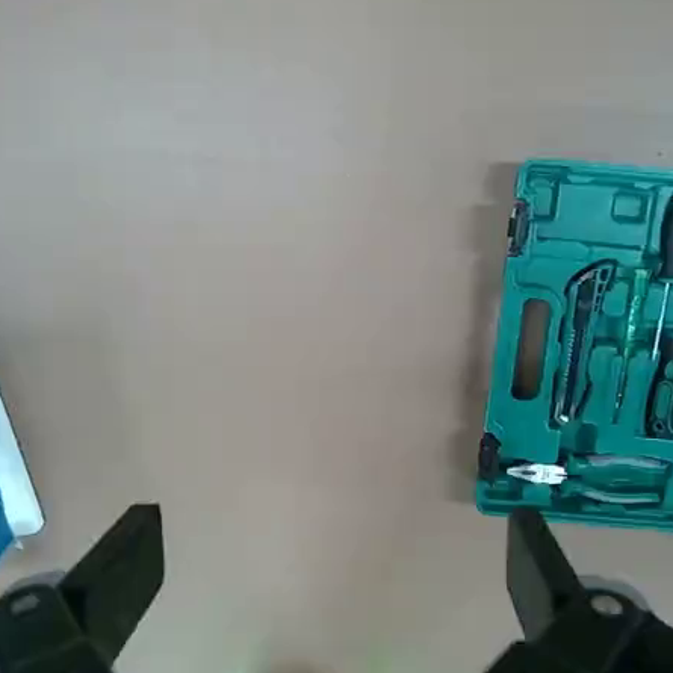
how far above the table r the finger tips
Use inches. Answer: The tips are 17.4 inches up.
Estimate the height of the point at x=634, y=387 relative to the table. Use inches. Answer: It's 0.9 inches up.
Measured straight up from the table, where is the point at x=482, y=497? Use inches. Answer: Its height is 1.0 inches.
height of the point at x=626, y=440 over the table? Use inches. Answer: It's 0.9 inches up.
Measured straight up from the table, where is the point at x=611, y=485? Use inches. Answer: It's 0.7 inches up.
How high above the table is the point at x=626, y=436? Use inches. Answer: It's 0.9 inches up.
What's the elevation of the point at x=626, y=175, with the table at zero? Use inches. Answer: It's 1.0 inches up.
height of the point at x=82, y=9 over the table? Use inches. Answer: Its height is 0.0 inches.
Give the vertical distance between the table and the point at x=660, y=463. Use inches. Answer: It's 0.8 inches up.
